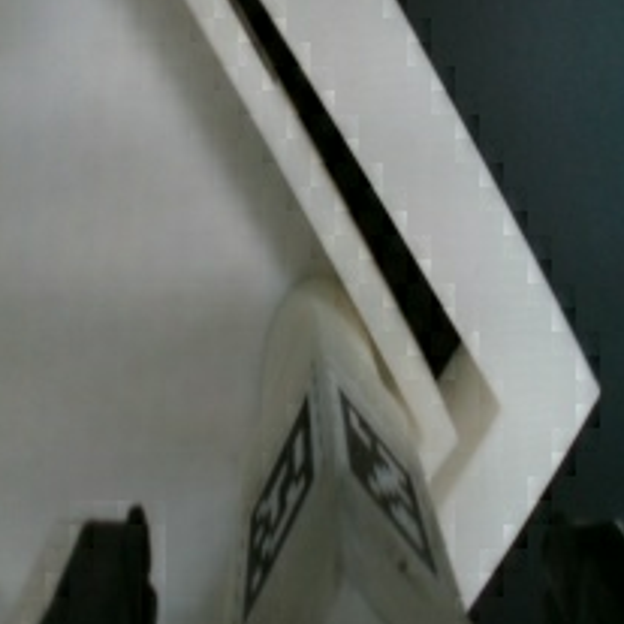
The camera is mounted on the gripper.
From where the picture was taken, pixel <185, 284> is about 143 millimeters away.
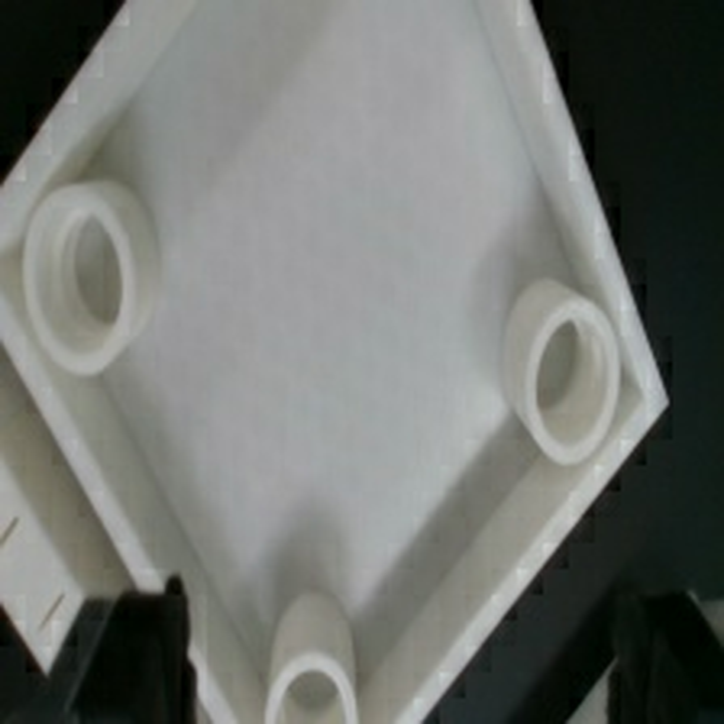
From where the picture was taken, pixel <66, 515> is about 183 millimeters away.
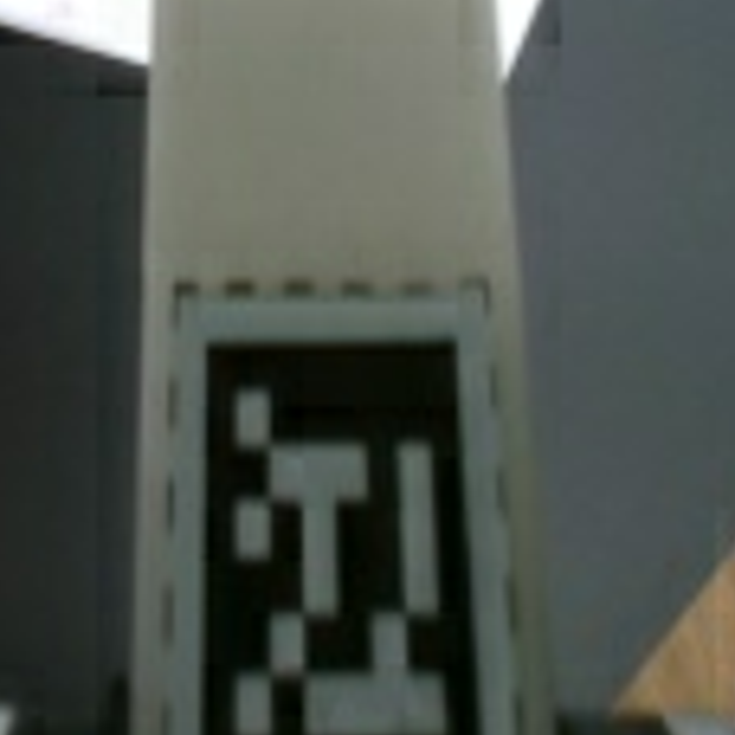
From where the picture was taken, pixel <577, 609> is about 349 millimeters away.
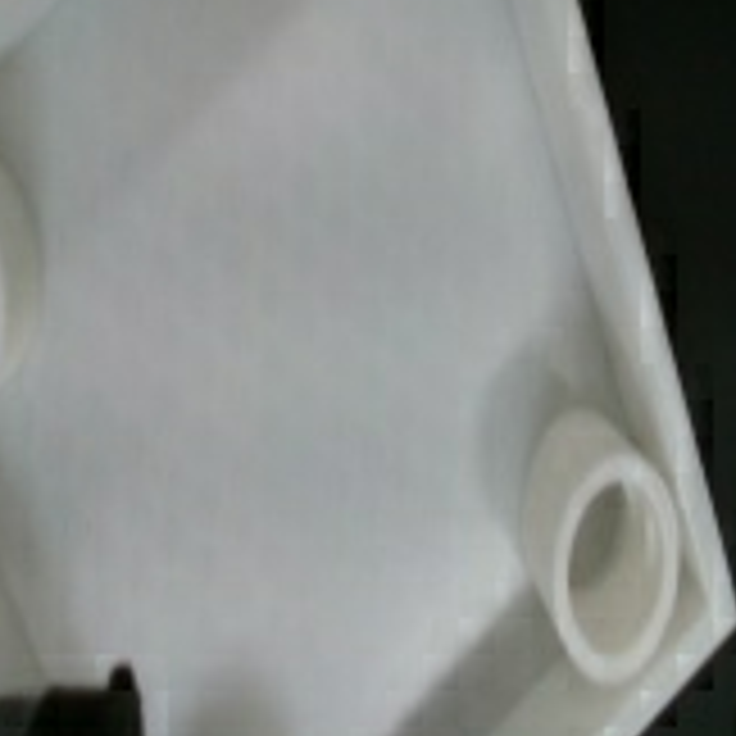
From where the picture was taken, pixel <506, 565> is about 204 millimeters away.
